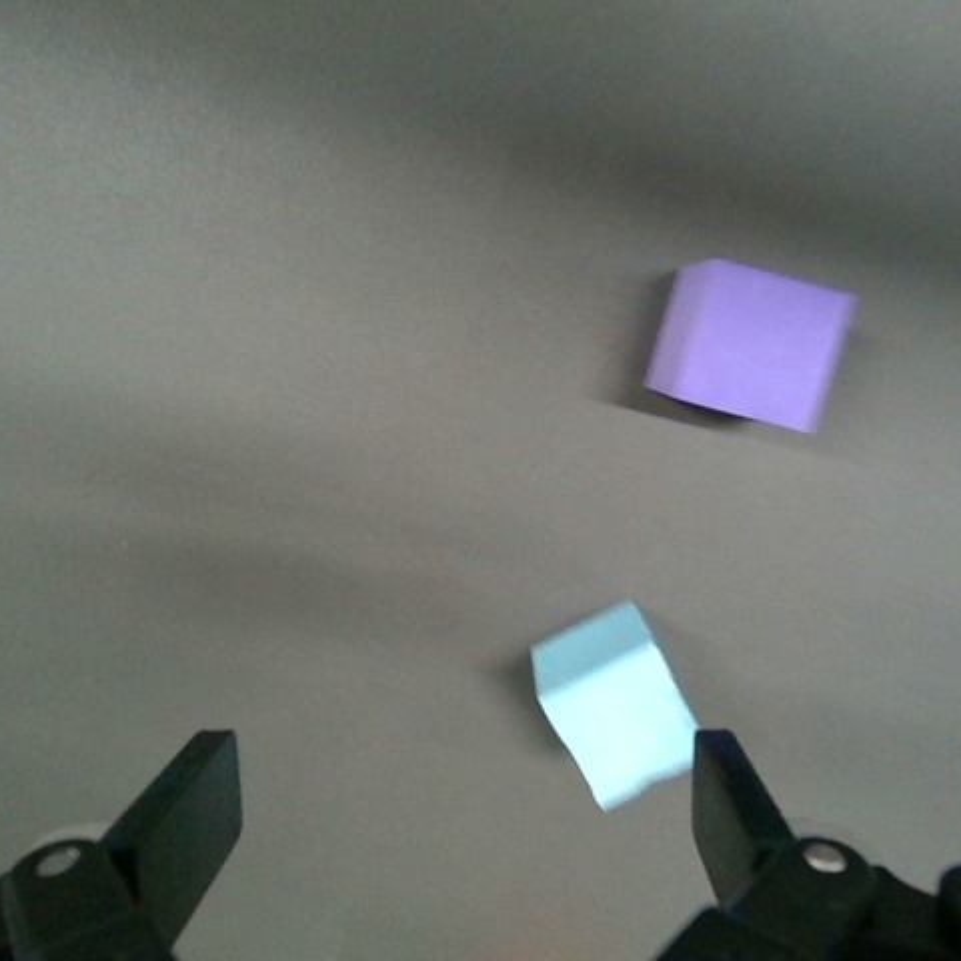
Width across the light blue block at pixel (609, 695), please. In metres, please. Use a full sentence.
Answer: The span of the light blue block at pixel (609, 695) from edge to edge is 0.06 m.
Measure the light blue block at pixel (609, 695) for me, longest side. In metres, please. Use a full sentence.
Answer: The object referred to as the light blue block at pixel (609, 695) is roughly 0.08 m long.
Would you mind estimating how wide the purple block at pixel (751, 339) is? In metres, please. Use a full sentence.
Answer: The physical width of the purple block at pixel (751, 339) comes out to 0.08 m.
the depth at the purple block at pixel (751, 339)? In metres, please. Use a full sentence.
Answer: The camera sees the purple block at pixel (751, 339) at a depth of 0.32 m.
